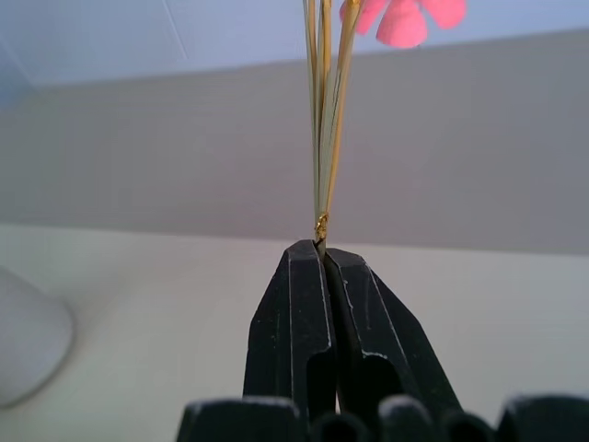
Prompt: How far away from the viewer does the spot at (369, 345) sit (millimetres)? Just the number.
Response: 60

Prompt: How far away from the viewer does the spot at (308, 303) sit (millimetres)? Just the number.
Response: 67

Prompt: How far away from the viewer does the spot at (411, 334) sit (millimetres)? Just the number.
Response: 64

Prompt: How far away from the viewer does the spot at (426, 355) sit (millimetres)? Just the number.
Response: 61

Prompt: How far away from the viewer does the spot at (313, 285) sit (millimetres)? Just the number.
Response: 71

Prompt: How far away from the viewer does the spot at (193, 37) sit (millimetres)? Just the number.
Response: 550

